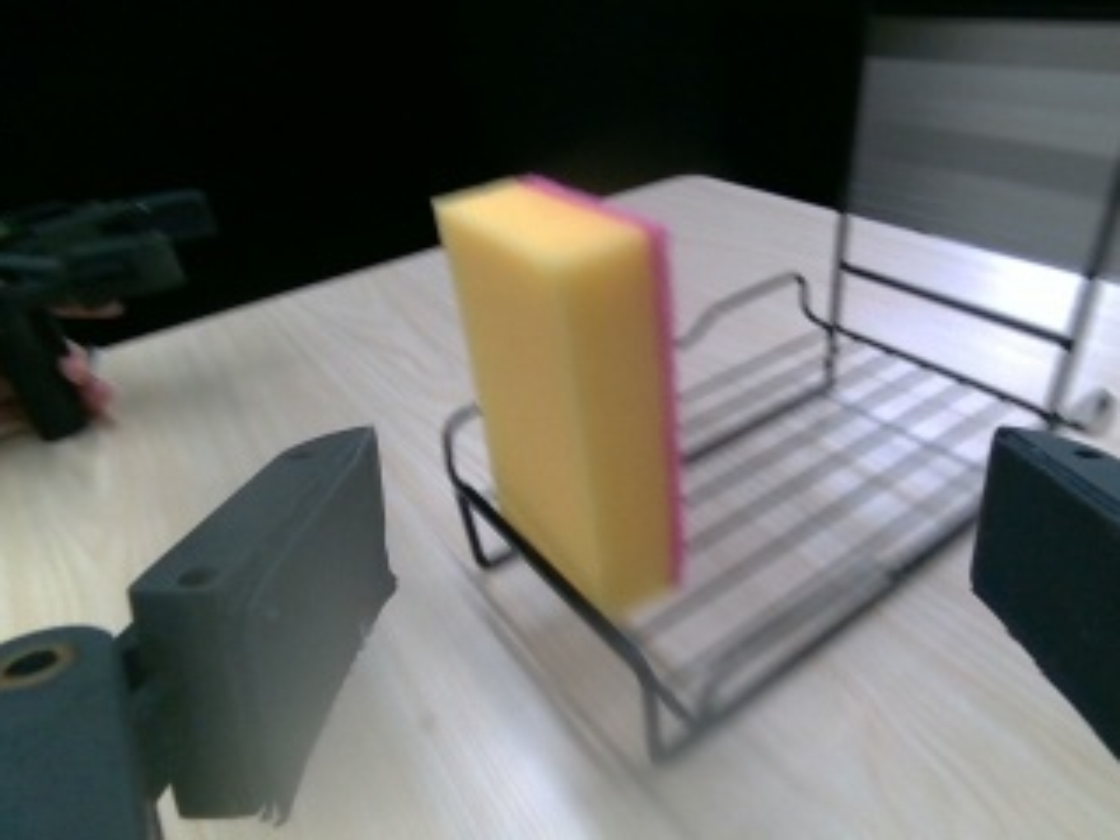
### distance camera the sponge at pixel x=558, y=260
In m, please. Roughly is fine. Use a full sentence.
The range from the camera to the sponge at pixel x=558, y=260 is 0.16 m.

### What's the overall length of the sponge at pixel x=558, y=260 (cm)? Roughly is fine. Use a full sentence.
Measured end to end, the sponge at pixel x=558, y=260 is approximately 12 cm.

